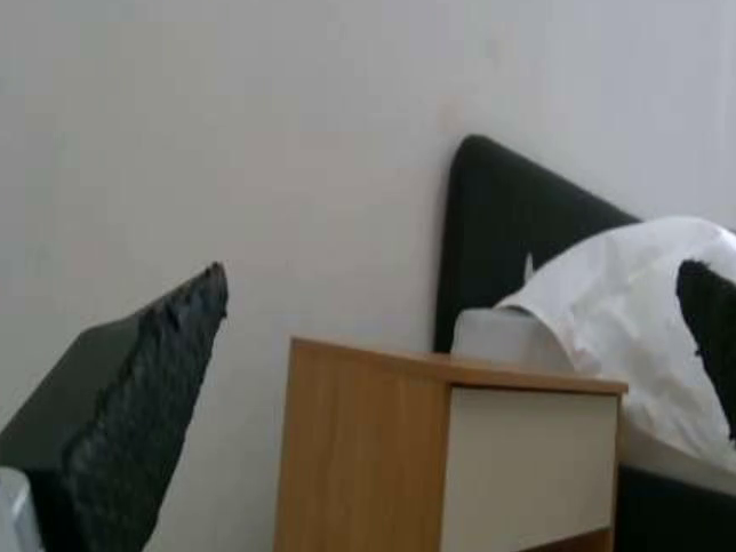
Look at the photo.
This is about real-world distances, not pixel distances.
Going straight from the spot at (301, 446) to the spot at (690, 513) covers 0.546 meters.
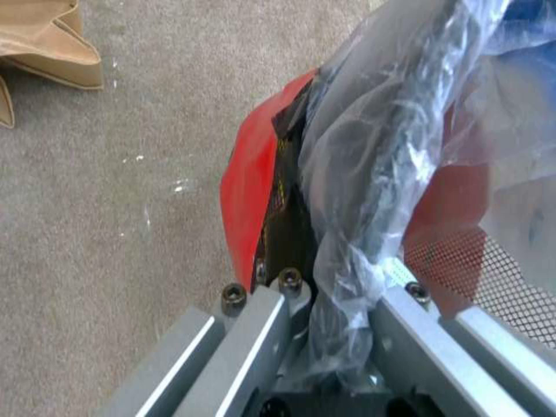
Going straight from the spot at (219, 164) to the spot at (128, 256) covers 0.150 meters.
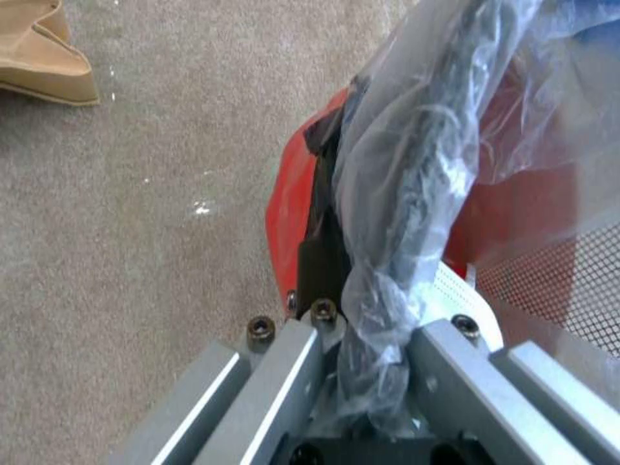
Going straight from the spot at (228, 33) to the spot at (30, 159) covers 0.248 meters.
